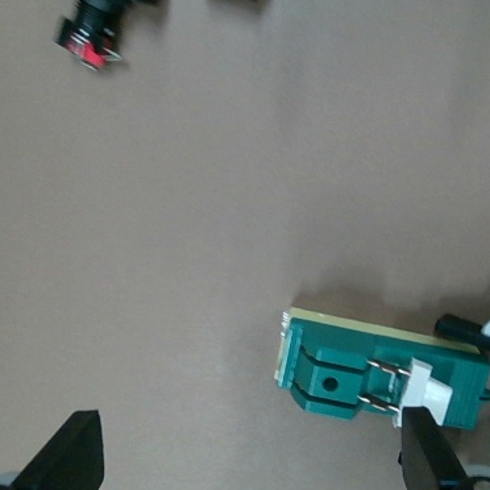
Estimate how much forward motion is left before the fingertips draw even with the switch located at (382, 374). (in mm) -> 121 mm
By how much, and which way, is the switch located at (382, 374) off to the side of the gripper? (in mm) -> right 67 mm
